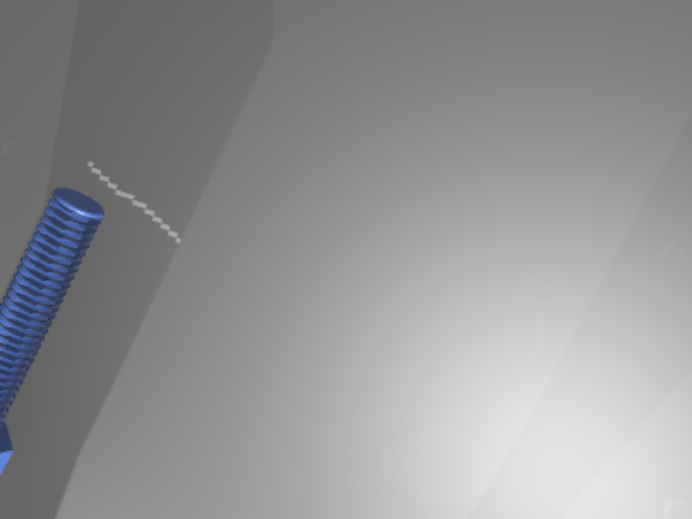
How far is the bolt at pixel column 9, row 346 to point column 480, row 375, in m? 0.054
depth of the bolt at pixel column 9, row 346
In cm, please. 9.7
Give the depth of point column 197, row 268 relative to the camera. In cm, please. 10.3
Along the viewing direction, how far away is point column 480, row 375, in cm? 10.6
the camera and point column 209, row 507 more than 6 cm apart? Yes
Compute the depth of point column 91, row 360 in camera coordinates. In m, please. 0.106
